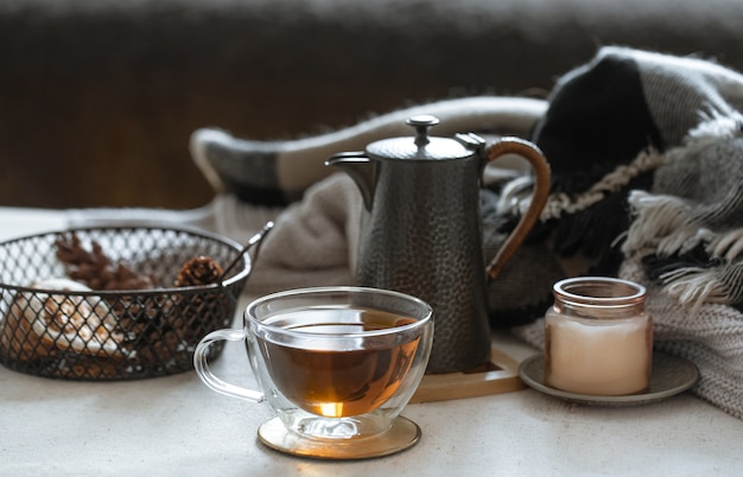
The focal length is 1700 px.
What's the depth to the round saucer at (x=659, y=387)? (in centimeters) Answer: The round saucer at (x=659, y=387) sits about 119.7 centimeters away.
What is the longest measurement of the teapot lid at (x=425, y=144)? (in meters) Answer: close to 0.084 meters
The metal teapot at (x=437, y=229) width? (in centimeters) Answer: Around 18.3 centimeters, I'd say.
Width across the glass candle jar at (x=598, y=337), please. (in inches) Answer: Somewhere near 2.9 inches.
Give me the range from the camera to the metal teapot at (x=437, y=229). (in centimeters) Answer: The depth is 120.3 centimeters.
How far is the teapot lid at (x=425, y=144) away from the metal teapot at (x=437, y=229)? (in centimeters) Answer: Around 6.2 centimeters, point to point.
